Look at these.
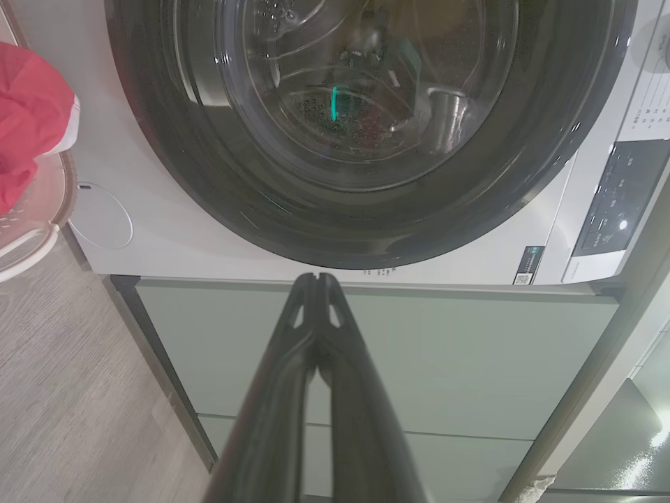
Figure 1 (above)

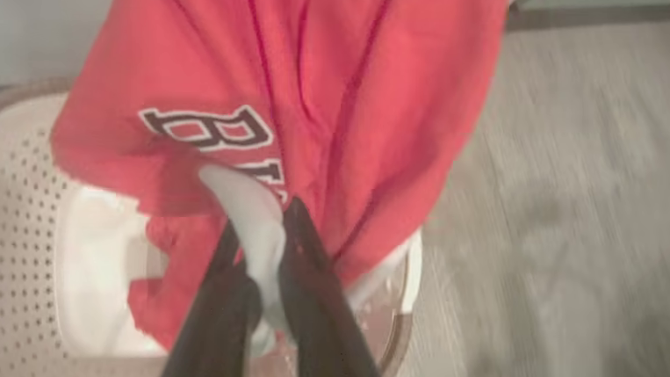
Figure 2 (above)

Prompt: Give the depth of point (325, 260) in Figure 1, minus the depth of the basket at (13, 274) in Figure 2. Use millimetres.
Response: 155 millimeters

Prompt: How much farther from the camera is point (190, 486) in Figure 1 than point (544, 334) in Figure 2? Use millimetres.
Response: 480 millimeters

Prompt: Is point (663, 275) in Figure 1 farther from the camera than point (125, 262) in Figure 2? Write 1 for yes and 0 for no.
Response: 1

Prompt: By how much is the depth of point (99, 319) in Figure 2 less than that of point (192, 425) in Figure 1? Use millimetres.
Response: 615 millimeters

